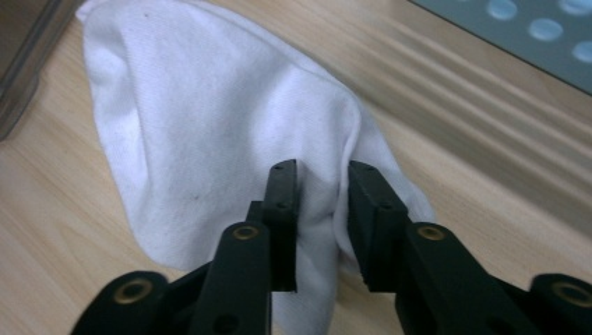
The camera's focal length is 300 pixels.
Determine whether the basket wall at (529, 27) or pixel (253, 27) is closer to the camera. basket wall at (529, 27)
What depth would a depth sensor at the camera report for the white sock at (210, 126) (millimeters)? Number only. 103
Tell which is farther away: pixel (14, 17) or pixel (183, 103). pixel (14, 17)
How much distance separates the camera from pixel (240, 205) (millimeters)? Number only. 107
Please tell me the depth of pixel (48, 274) as seen from the camera. In millimeters, please. Number only. 152
